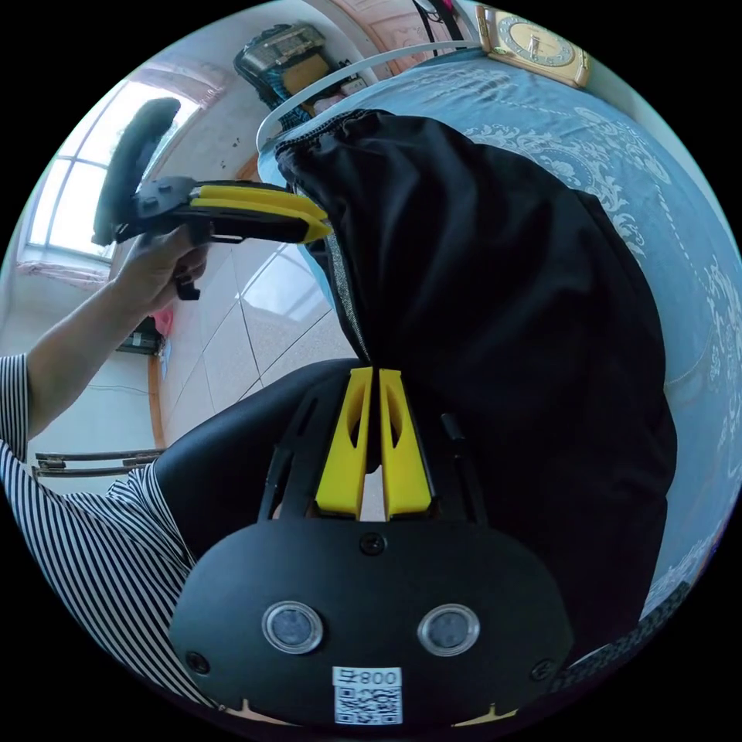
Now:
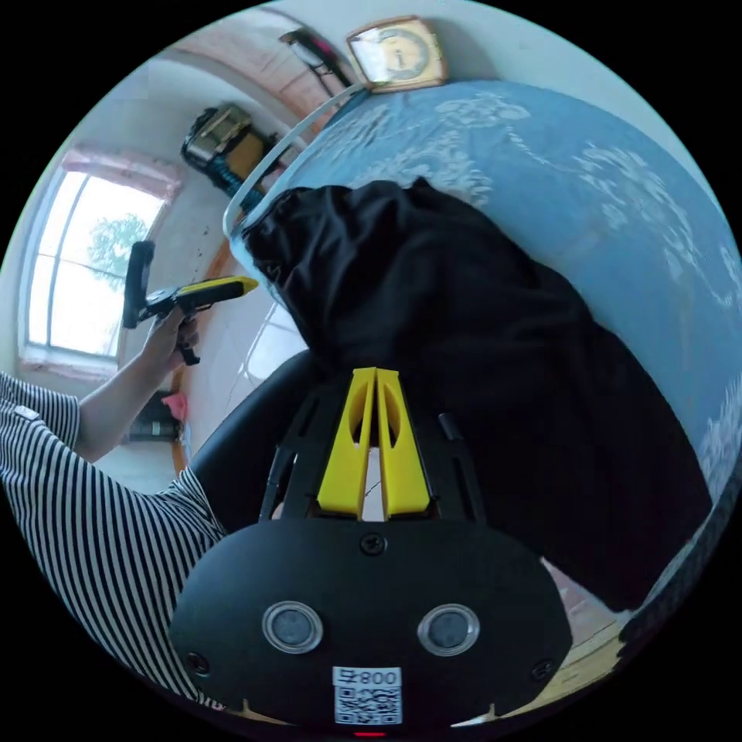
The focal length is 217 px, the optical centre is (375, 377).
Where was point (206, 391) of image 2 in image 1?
[196, 312]
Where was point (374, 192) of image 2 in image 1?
[511, 162]
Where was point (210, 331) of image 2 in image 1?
[213, 249]
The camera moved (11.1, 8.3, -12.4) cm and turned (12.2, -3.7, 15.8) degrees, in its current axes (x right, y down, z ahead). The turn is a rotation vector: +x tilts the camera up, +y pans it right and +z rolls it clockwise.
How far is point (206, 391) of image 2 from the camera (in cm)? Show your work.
Same point in image 1: (196, 312)
Lens distortion: too large to triangulate
Estimated depth ≈ 232.7 cm
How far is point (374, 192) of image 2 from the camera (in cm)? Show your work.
Same point in image 1: (511, 162)
Lens distortion: too large to triangulate
Estimated depth ≈ 33.3 cm
